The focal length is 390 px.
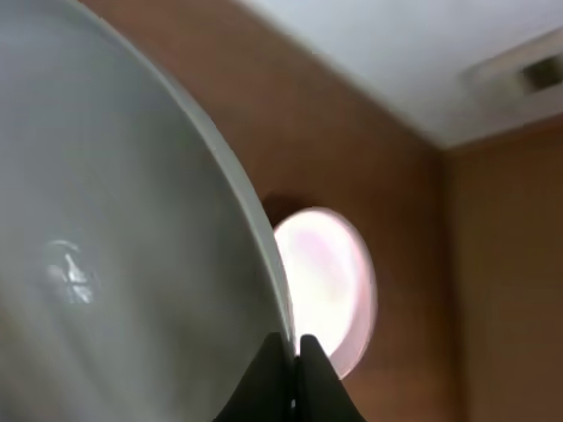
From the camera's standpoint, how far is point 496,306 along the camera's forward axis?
2.222 ft

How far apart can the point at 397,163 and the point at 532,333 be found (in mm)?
359

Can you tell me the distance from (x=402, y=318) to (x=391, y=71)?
372 millimetres

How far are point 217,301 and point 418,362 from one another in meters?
0.552

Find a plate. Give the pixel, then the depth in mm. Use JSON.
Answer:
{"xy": [90, 237], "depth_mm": 122}

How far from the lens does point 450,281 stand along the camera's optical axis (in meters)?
0.717

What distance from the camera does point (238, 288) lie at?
114 millimetres

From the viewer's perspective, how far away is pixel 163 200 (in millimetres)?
114

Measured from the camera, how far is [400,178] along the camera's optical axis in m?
0.655

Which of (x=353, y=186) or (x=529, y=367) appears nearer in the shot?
(x=353, y=186)

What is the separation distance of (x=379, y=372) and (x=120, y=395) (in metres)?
0.448

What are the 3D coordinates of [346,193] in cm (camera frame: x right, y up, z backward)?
(9.0, 2.4, -53.5)

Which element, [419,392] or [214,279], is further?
[419,392]

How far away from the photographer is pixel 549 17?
0.472m

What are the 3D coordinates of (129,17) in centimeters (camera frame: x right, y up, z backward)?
(-13.8, 17.6, -35.3)

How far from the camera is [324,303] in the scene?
45.1 centimetres

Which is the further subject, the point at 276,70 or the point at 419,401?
the point at 419,401

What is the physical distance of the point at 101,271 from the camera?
0.406 feet
